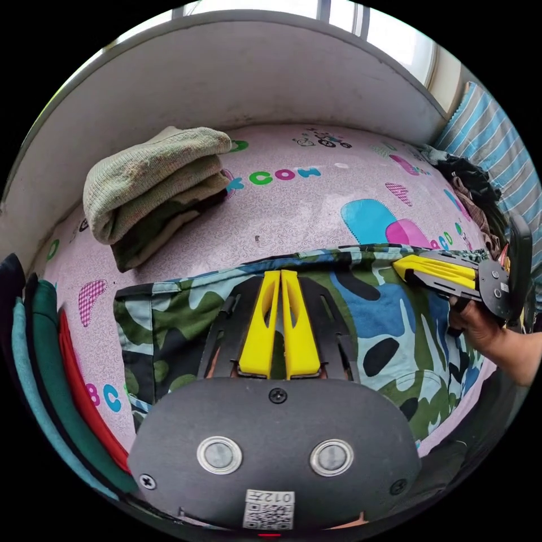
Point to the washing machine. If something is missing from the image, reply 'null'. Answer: null
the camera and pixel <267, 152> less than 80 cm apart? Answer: yes
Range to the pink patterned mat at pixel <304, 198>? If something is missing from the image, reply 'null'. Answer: 26.6 cm
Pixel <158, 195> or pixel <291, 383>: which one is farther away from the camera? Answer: pixel <158, 195>
